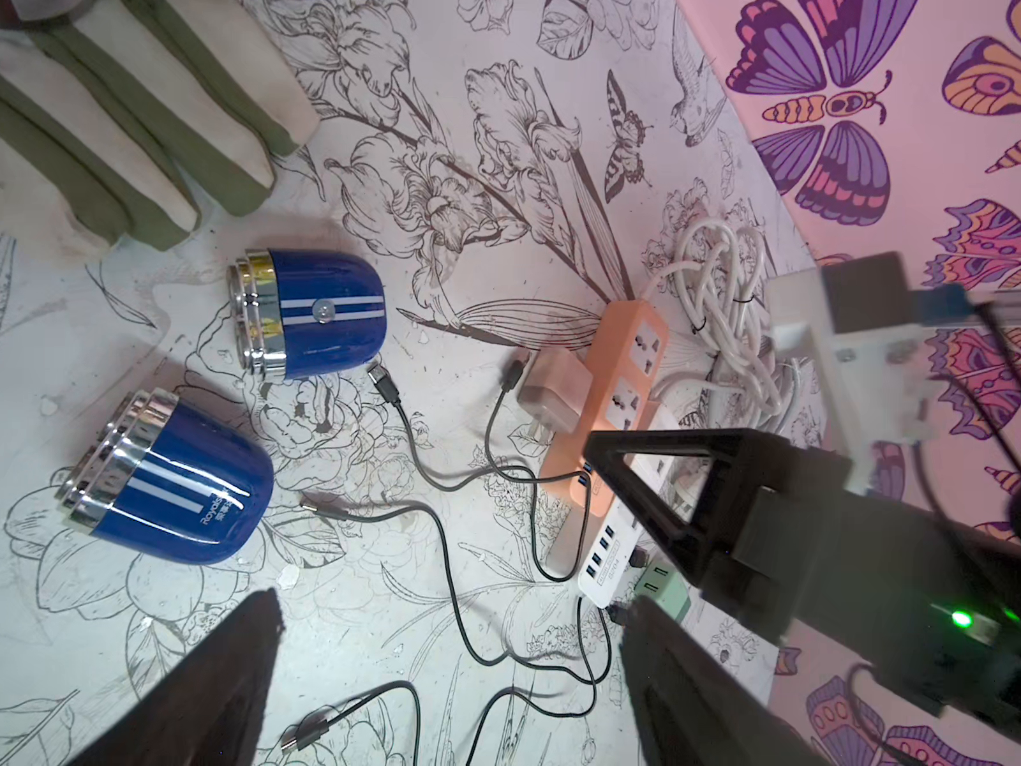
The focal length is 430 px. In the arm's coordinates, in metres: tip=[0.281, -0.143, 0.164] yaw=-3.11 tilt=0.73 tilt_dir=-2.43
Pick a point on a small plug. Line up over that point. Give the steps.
Small plug: at (378, 373)
Where the gripper would land: (281, 471)
Error right in the picture ≈ 0.053 m
Error up in the picture ≈ 0.046 m
Picture right, in the arm's axes = (cos(yaw), sin(yaw)) = (cos(-3.11), sin(-3.11)) = (-1.000, -0.032)
Picture up, in the arm's axes = (-sin(yaw), cos(yaw)) = (0.032, -1.000)
Move = error right × picture right + error up × picture up = 0.053 × (-1.000, -0.032) + 0.046 × (0.032, -1.000) = (-0.052, -0.048) m
Goal = tip + move = (0.281, -0.143) + (-0.052, -0.048) = (0.229, -0.191) m
Length of the move = √((-0.052)² + (-0.048)²) = 0.071 m
Already lined up (within 0.02 m)? 0.071 ≥ 0.02, so no
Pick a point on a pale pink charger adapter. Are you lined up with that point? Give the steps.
Pale pink charger adapter: at (556, 387)
Where the gripper would land: (281, 471)
Error right in the picture ≈ 0.173 m
Error up in the picture ≈ 0.036 m
Picture right, in the arm's axes = (cos(yaw), sin(yaw)) = (cos(-3.11), sin(-3.11)) = (-1.000, -0.032)
Picture up, in the arm's axes = (-sin(yaw), cos(yaw)) = (0.032, -1.000)
Move = error right × picture right + error up × picture up = 0.173 × (-1.000, -0.032) + 0.036 × (0.032, -1.000) = (-0.172, -0.042) m
Goal = tip + move = (0.281, -0.143) + (-0.172, -0.042) = (0.109, -0.185) m
Length of the move = √((-0.172)² + (-0.042)²) = 0.177 m
Lined up (within 0.02 m)? 0.177 ≥ 0.02, so no
